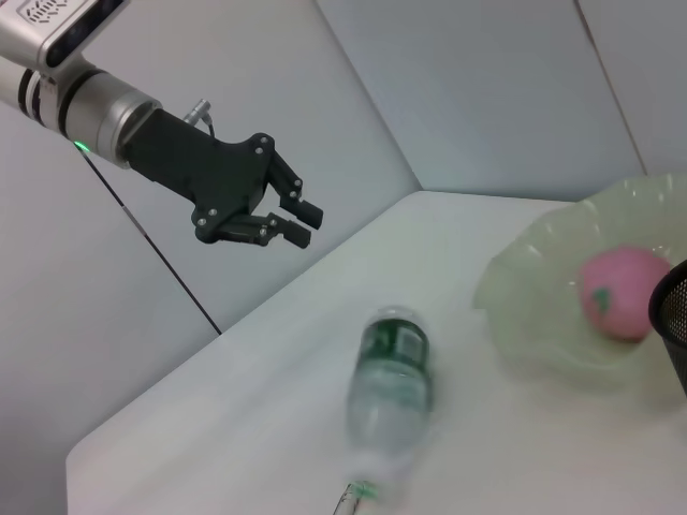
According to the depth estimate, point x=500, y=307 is 0.50 m from the camera.
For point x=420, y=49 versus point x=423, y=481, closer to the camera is point x=423, y=481.
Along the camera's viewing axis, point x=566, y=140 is 0.65 m out.
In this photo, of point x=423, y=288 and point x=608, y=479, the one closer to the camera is point x=608, y=479.
